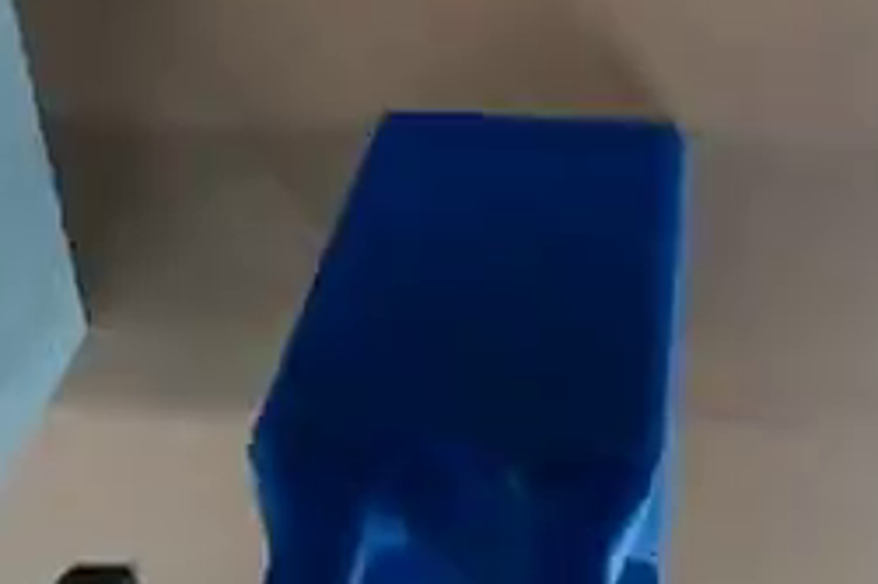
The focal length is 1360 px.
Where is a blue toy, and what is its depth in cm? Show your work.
Position in the image: (466, 424)
Endpoints: (255, 467), (663, 492)
Size in the image = √((663 - 255)² + (492 - 467)²) = 409 px
Physical size ≈ 4.4 cm
Distance from the camera = focal length × physical size / size in the image = 1360 × 4.4 / 409 = 14.6 cm
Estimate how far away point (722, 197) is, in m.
0.20
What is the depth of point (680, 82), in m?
0.20
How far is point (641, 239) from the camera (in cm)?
17.3
